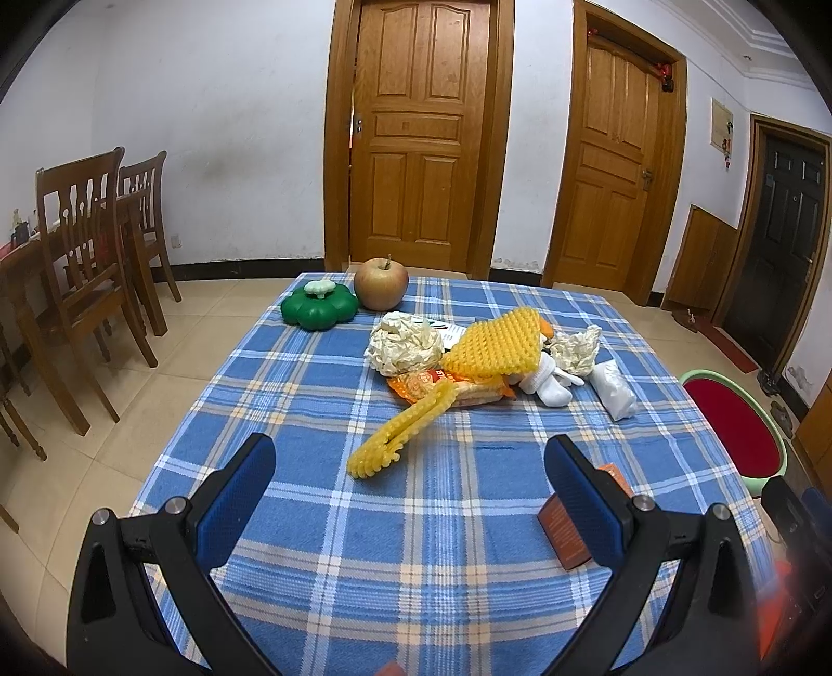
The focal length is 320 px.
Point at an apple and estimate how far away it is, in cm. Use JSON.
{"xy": [382, 280], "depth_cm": 37.9}
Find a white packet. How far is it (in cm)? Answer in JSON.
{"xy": [616, 395], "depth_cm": 25.8}
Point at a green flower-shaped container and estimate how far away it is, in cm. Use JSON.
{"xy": [322, 303], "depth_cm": 36.2}
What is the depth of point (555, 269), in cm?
184.8
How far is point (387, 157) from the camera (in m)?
1.726
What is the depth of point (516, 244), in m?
1.773
